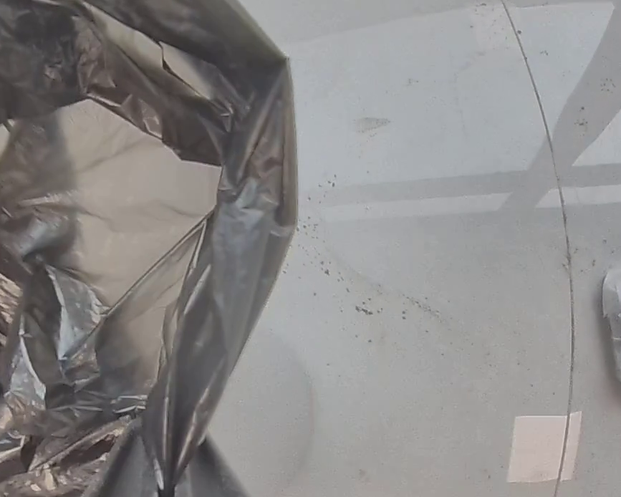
<question>Which one's nearer, point x=479, y=407 or point x=289, y=346?</question>
<answer>point x=479, y=407</answer>
<question>How far is point x=338, y=433 from me, looking through this camera (centimetres)? Number only.</question>
<answer>31.3</answer>
<question>Depth to point x=337, y=306, please. Give it in centimetres. Number only.</question>
<answer>32.7</answer>
<question>Point x=352, y=364 is how far from the camera (centimetres)? Number only.</question>
<answer>31.8</answer>
<question>depth of point x=359, y=114
Give it in centimetres. Number only.</question>
<answer>34.1</answer>
